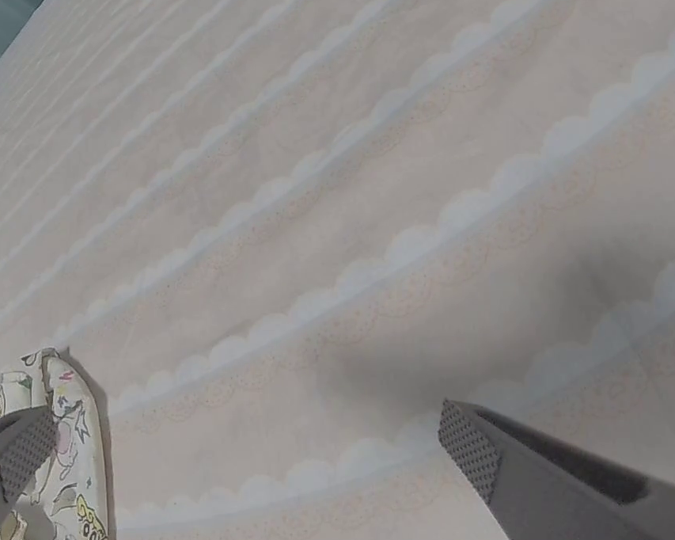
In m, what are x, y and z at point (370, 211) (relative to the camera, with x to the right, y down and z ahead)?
(0.017, -0.029, 0.209)

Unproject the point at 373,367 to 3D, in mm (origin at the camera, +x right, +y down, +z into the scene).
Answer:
(17, 44, 187)

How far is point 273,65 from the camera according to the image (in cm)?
27.1

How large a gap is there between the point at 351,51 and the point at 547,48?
117 millimetres

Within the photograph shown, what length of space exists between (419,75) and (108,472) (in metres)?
0.315

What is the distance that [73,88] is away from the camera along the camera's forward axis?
17.49 inches

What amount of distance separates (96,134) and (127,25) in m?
0.181

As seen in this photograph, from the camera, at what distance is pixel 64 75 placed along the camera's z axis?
0.485m

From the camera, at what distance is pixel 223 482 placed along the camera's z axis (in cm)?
20.2

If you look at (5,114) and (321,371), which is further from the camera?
(5,114)

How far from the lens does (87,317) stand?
11.36 inches

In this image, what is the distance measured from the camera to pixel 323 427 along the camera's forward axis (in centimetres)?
18.9

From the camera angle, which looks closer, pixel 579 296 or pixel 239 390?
pixel 579 296

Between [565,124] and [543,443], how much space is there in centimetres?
15.4

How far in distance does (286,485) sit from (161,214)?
0.203 metres

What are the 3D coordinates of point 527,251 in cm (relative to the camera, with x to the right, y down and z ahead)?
(8.0, -0.6, 17.2)

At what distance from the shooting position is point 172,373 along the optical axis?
0.777ft

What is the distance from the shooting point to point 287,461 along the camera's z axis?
0.628 ft

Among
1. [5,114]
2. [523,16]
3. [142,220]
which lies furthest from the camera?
[5,114]

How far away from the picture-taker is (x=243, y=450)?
0.203m

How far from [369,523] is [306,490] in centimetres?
3.3

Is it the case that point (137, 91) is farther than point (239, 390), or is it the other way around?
point (137, 91)

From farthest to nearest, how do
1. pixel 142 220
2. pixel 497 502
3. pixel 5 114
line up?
pixel 5 114, pixel 142 220, pixel 497 502
